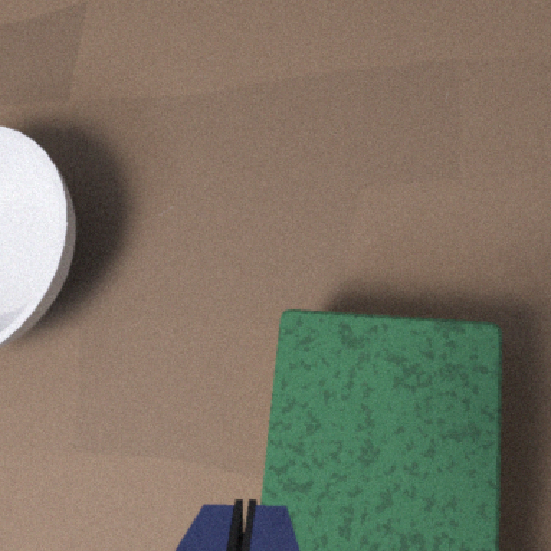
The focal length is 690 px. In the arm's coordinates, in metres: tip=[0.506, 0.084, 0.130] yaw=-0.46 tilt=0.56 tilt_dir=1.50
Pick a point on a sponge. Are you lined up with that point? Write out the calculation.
Sponge: pixel (386, 432)
Where the gripper would land: (343, 490)
Error right in the picture: about 0.013 m
Error up in the picture: about 0.015 m
Picture right, in the arm's axes = (cos(yaw), sin(yaw)) = (cos(-0.46), sin(-0.46)) = (0.896, -0.444)
Picture up, in the arm's axes = (-sin(yaw), cos(yaw)) = (0.444, 0.896)
Move = error right * picture right + error up * picture up = 0.013 * (0.896, -0.444) + 0.015 * (0.444, 0.896) = (0.018, 0.008) m
Goal = tip + move = (0.506, 0.084) + (0.018, 0.008) = (0.524, 0.092) m
Length of the move = sqrt(0.018^2 + 0.008^2) = 0.01970 m
Lined up (within 0.02 m)? 0.01970 < 0.02, so yes
